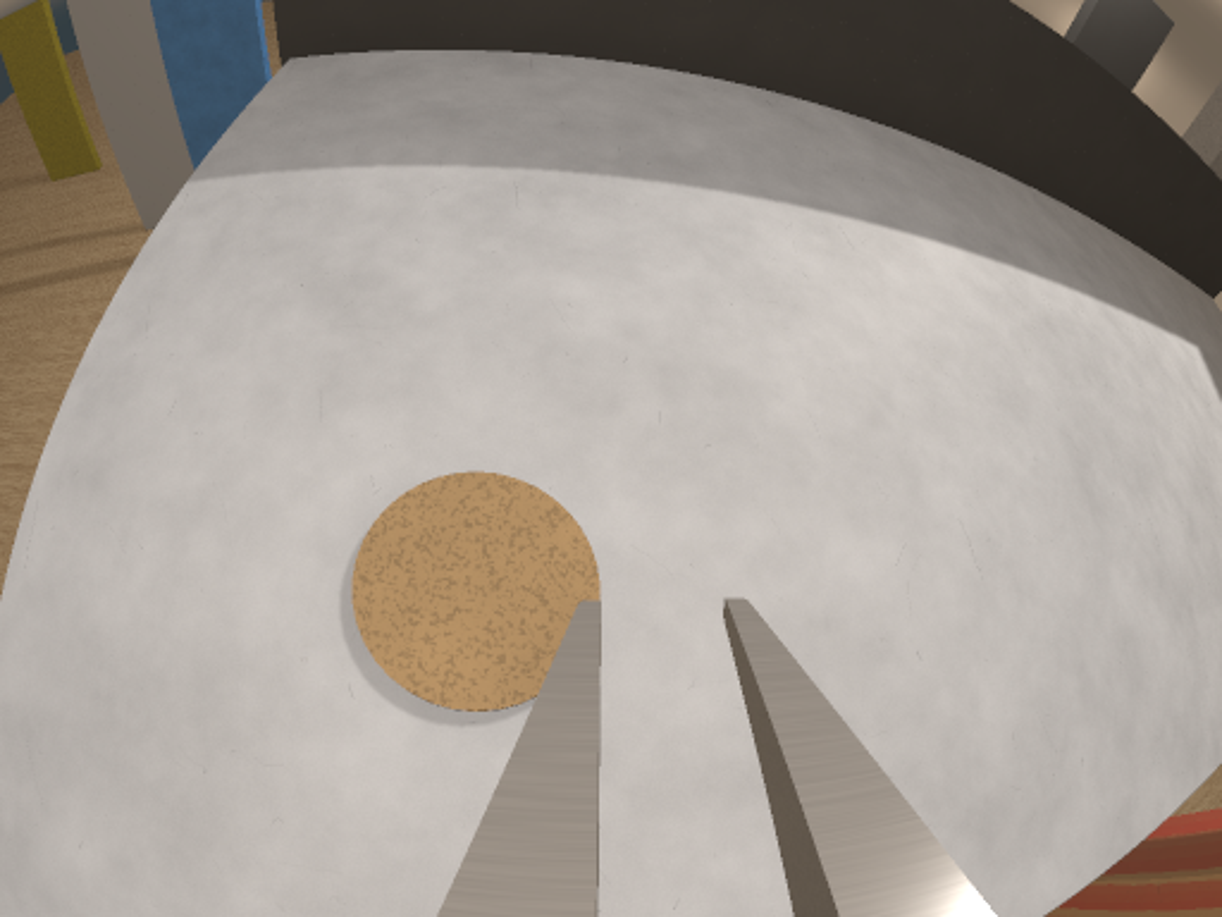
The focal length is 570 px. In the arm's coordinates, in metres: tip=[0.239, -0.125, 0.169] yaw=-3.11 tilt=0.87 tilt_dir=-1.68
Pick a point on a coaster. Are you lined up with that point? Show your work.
Coaster: at (471, 588)
Spot straight below the gripper: (581, 685)
Gap right in the picture ≈ -0.043 m
Gap up in the picture ≈ 0.033 m
Picture right, in the arm's axes = (cos(yaw), sin(yaw)) = (cos(-3.11), sin(-3.11)) = (-1.000, -0.032)
Picture up, in the arm's axes = (-sin(yaw), cos(yaw)) = (0.032, -1.000)
Move = gap right · picture right + gap up · picture up = -0.043 · (-1.000, -0.032) + 0.033 · (0.032, -1.000) = (0.044, -0.032) m
Goal = tip + move = (0.239, -0.125) + (0.044, -0.032) = (0.283, -0.157) m
Length of the move = √(0.044² + (-0.032)²) = 0.054 m
Lined up (within 0.02 m)? 0.054 ≥ 0.02, so no
